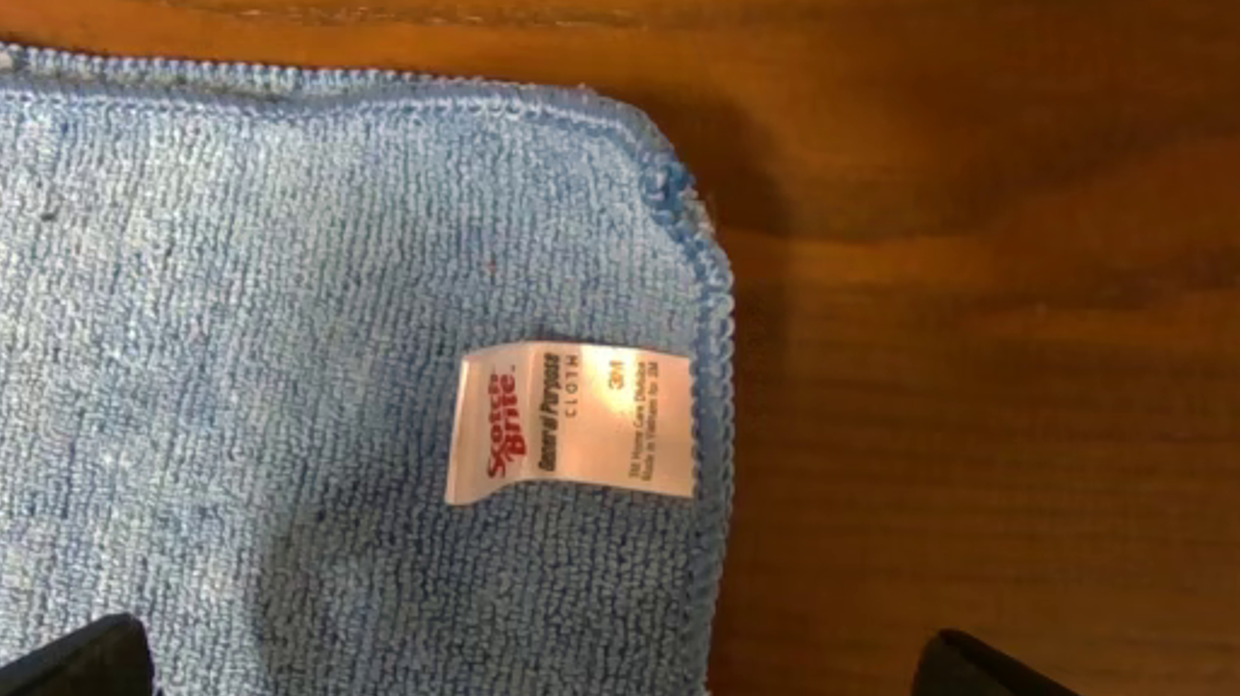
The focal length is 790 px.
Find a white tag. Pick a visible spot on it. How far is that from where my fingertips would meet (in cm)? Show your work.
Where the fingertips would meet: pixel (525, 688), depth ≈ 9.5 cm
White tag: pixel (574, 407), depth ≈ 10.9 cm
Forward = object depth − fingertip depth = 10.9 − 9.5 = 1.4 cm
Right of the fingertips ≈ 0.7 cm
Down from the fingertips ≈ -3.4 cm
Straight-line distance = √(forward² + right² + down²) = √(1.4² + 0.7² + (-3.4)²) = 3.7 cm
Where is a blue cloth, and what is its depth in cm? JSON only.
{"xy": [138, 274], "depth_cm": 12.2}
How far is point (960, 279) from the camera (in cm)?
12.0
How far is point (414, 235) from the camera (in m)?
0.118
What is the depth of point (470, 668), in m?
0.110
